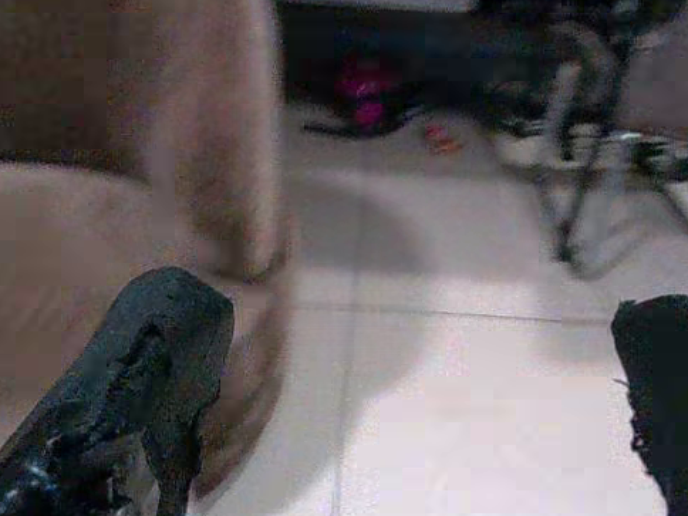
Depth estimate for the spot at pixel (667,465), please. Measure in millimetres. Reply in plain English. Measured from the camera, the spot at pixel (667,465) is 82 millimetres away.
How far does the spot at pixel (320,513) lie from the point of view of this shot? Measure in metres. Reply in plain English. The camera is separated from the spot at pixel (320,513) by 0.873 metres.
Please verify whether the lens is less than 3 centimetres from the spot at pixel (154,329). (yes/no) No.
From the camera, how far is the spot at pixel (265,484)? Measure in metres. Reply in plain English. Relative to the camera, the spot at pixel (265,484) sits at a depth of 0.912 metres.
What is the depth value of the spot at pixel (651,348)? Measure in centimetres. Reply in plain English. The range from the camera to the spot at pixel (651,348) is 8.6 centimetres.
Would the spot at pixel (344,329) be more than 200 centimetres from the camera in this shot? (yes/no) No.
